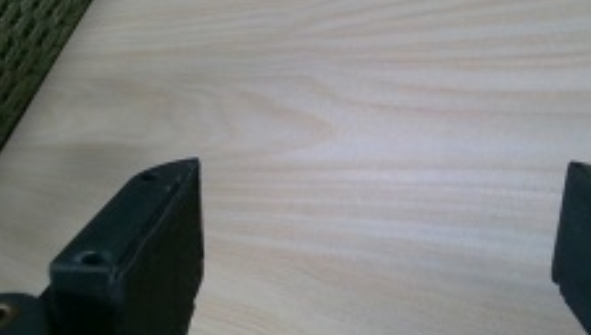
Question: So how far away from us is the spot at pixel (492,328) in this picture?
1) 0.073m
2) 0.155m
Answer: 2)

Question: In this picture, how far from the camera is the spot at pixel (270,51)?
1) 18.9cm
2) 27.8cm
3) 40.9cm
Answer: 2)

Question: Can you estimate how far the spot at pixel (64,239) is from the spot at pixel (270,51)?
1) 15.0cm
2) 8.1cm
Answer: 1)

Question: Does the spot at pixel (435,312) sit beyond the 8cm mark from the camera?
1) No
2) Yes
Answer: 2)

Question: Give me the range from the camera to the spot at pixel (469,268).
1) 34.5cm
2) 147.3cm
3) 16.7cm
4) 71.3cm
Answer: 3)

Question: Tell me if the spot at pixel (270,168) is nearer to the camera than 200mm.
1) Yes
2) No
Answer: 2)

